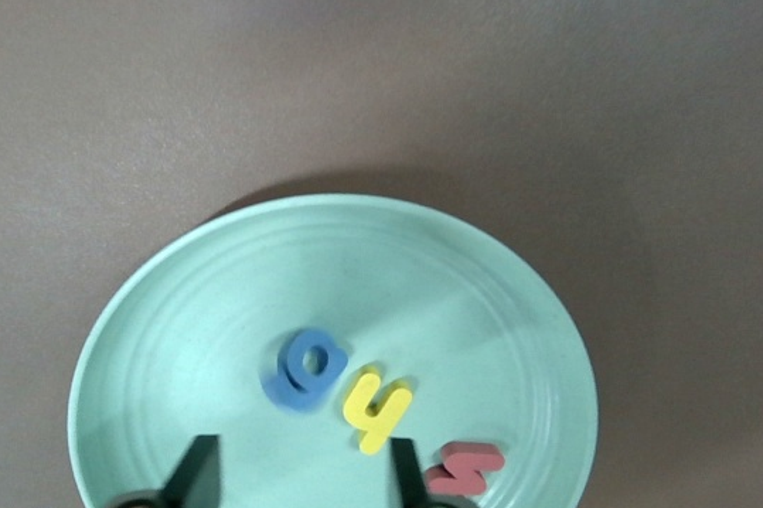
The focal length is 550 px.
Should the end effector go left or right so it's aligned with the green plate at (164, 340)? left
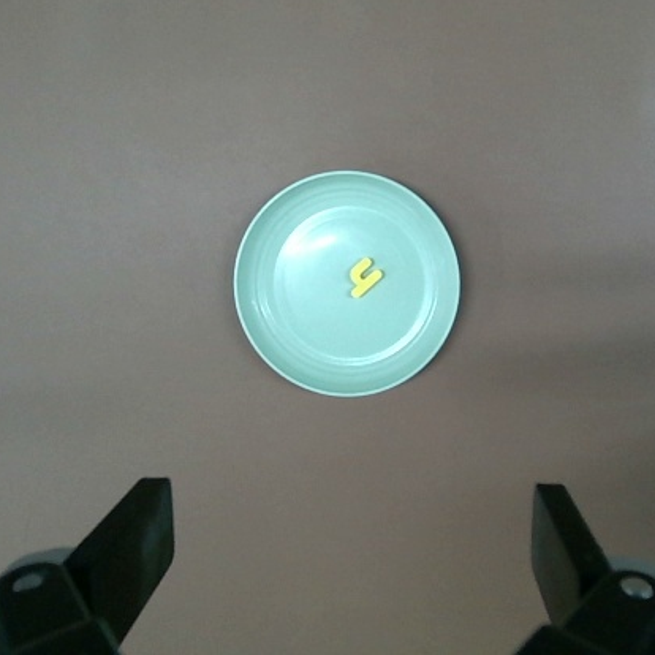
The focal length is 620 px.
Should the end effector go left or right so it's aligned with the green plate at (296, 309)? left
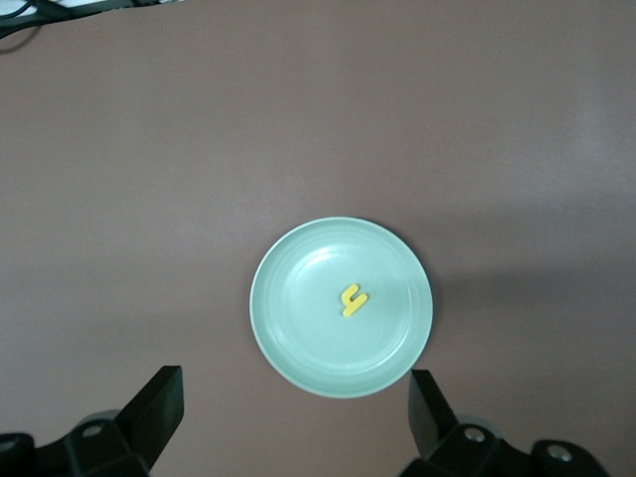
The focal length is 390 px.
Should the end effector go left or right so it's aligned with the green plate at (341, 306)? right
